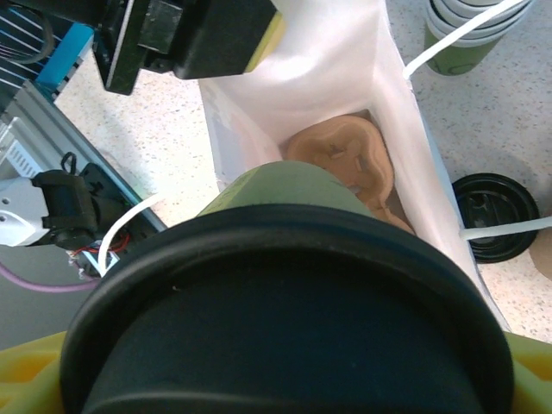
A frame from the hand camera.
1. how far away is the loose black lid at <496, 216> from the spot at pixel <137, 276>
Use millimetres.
Approx. 373 mm
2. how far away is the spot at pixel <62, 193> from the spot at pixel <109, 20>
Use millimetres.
Approx. 315 mm
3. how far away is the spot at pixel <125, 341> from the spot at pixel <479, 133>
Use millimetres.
Approx. 431 mm
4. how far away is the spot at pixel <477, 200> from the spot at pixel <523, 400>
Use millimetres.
Approx. 338 mm
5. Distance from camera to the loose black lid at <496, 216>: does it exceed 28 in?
No
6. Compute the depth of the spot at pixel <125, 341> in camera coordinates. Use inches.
Approx. 2.4 in
